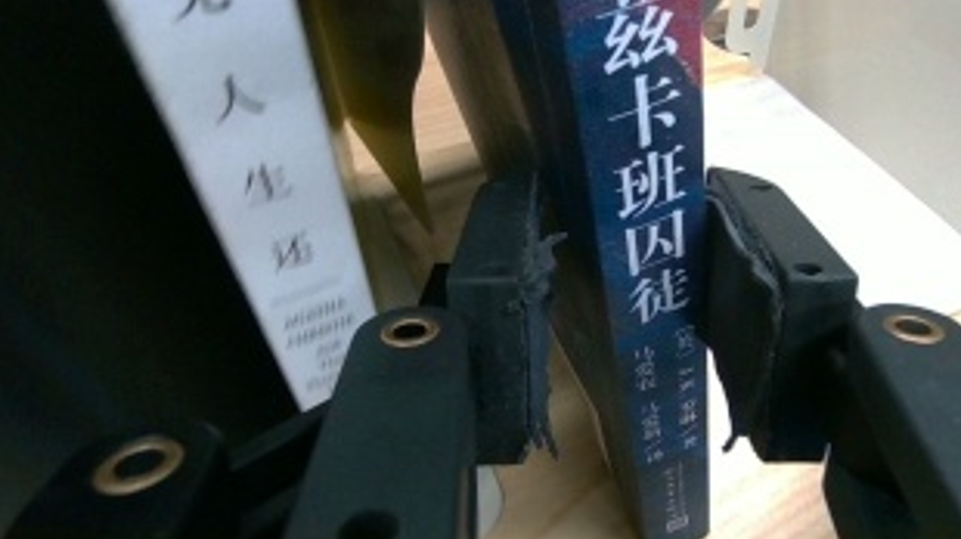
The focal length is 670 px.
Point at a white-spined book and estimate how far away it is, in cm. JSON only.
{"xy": [234, 137], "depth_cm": 6.4}
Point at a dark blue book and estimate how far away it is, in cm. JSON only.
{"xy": [627, 184], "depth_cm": 7.9}
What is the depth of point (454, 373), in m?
0.07
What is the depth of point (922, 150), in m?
0.23
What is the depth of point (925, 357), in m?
0.07
